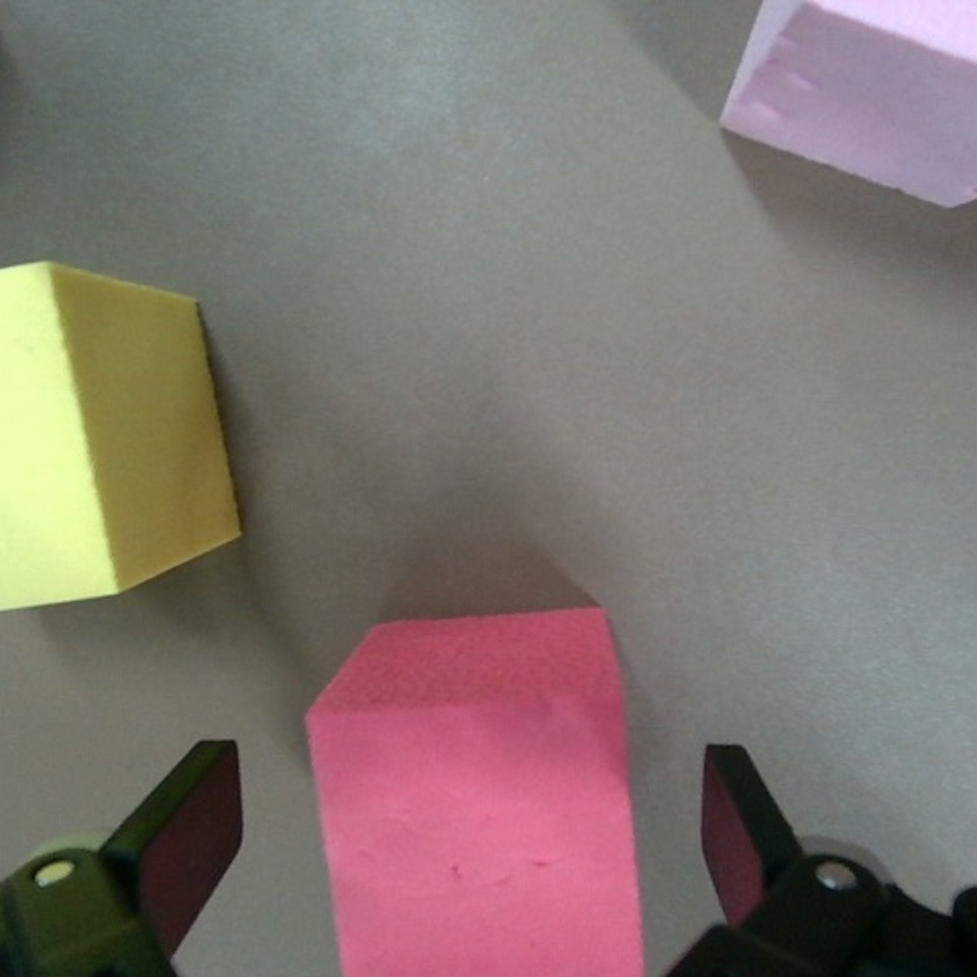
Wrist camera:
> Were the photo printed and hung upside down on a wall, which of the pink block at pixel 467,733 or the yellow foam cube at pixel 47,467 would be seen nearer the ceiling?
the pink block
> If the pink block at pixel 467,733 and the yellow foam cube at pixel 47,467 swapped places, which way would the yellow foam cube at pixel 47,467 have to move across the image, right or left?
right
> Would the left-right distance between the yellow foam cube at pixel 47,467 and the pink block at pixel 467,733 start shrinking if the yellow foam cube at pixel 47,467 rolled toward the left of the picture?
no
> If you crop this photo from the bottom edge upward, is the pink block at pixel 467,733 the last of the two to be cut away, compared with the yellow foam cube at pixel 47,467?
no
